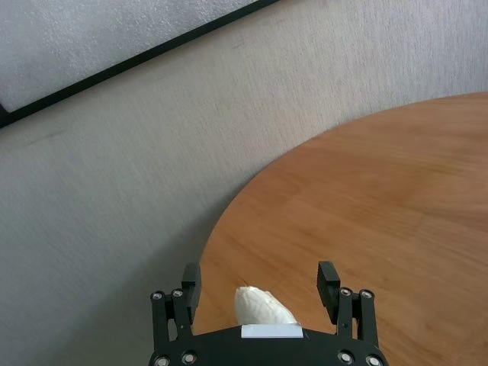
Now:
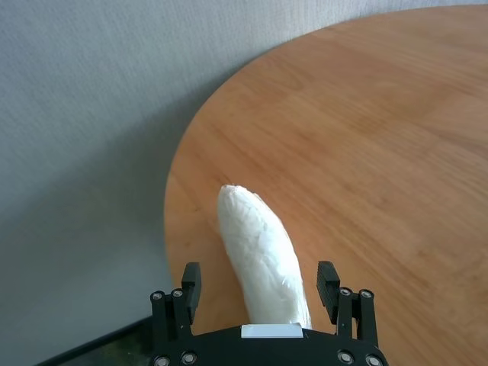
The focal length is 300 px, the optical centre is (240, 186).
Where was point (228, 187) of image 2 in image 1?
[241, 288]
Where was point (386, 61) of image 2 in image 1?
[366, 156]
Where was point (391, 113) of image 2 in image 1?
[378, 199]
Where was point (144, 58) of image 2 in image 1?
[167, 189]
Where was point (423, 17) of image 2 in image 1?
[390, 117]
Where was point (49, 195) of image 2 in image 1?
[91, 322]
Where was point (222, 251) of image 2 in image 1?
hidden
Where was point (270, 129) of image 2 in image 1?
[276, 231]
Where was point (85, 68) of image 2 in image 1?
[122, 205]
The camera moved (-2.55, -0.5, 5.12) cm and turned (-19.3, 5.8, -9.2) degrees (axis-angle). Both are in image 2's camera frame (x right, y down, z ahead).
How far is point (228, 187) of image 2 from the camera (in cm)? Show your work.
In image 1: (241, 288)
Lens distortion: small
With the camera's turn undone = (241, 288) rotated by (19.3, -5.8, 9.2) degrees = (203, 180)
Parallax in x = 203 - 228 = -25 px
Pixels from centre = 203 - 240 = -37 px
Depth = (focal length · move right - pixels from centre · move ahead) / parallax = (300 · (-2.55) - (-37) · 5.12) / (-25) = (-765 - (-189.44)) / (-25) = -575.56 / (-25) = 23.0 cm
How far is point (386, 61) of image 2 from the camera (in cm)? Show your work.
In image 1: (366, 156)
Lens distortion: small
With the camera's turn undone = (366, 156) rotated by (19.3, -5.8, 9.2) degrees = (352, 70)
Parallax in x = 352 - 386 = -34 px
Pixels from centre = 352 - 240 = 112 px
Depth = (focal length · move right - pixels from centre · move ahead) / parallax = (300 · (-2.55) - 112 · 5.12) / (-34) = (-765 - 573.44) / (-34) = -1338.44 / (-34) = 39.4 cm
